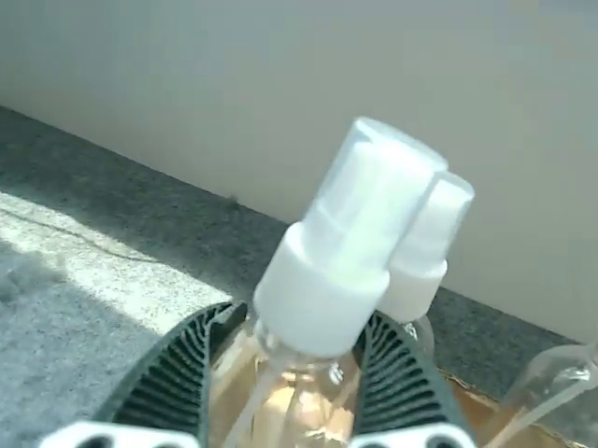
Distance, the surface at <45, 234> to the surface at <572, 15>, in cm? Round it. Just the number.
34
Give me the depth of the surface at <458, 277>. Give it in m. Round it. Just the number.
0.31
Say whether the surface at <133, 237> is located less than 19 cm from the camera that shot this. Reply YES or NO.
NO.
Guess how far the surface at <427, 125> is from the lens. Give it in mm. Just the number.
280
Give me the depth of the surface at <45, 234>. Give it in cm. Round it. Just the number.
28
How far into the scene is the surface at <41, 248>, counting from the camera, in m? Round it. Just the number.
0.27
